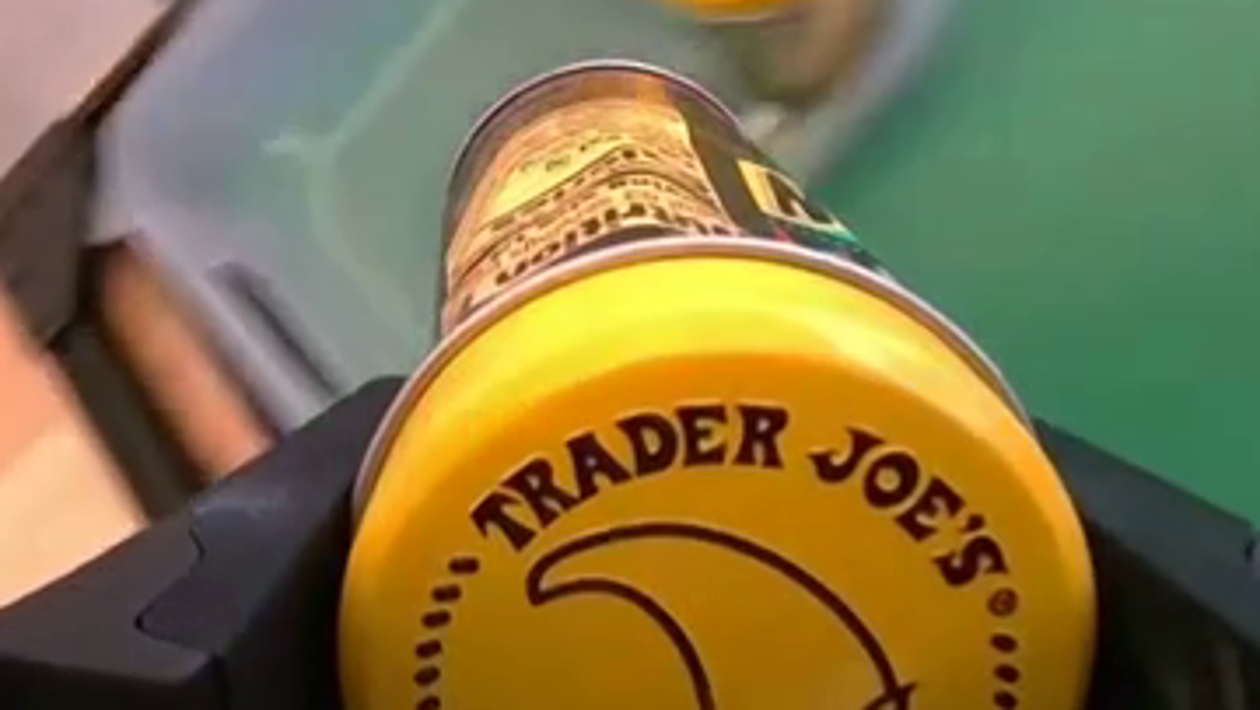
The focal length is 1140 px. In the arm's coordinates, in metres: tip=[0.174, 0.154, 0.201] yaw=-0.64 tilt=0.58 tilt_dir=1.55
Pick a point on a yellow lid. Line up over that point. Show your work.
Yellow lid: at (715, 610)
Where the gripper would land: (639, 436)
Error right in the image ~ 0.015 m
Error up in the image ~ -0.009 m
Image right, in the arm's axes = (cos(yaw), sin(yaw)) = (cos(-0.64), sin(-0.64)) = (0.802, -0.597)
Image up, in the arm's axes = (-sin(yaw), cos(yaw)) = (0.597, 0.802)
Move = error right * image right + error up * image up = 0.015 * (0.802, -0.597) + (-0.009) * (0.597, 0.802) = (0.007, -0.016) m
New position = tip + move = (0.174, 0.154) + (0.007, -0.016) = (0.181, 0.138) m
Length of the move = sqrt(0.007**2 + (-0.016)**2) = 0.017 m
Lined up before the move (within 0.02 m)? 0.017 < 0.02, so yes
